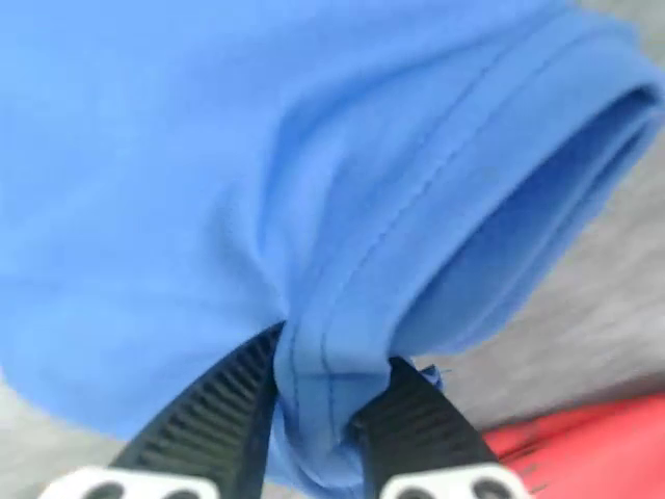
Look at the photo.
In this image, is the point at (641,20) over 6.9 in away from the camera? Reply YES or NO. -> NO
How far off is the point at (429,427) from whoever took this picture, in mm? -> 89 mm
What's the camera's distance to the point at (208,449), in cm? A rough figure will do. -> 8 cm
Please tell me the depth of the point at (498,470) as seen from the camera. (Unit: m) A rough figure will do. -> 0.08 m
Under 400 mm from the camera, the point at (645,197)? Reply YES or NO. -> YES
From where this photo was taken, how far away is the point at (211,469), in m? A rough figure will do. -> 0.08 m
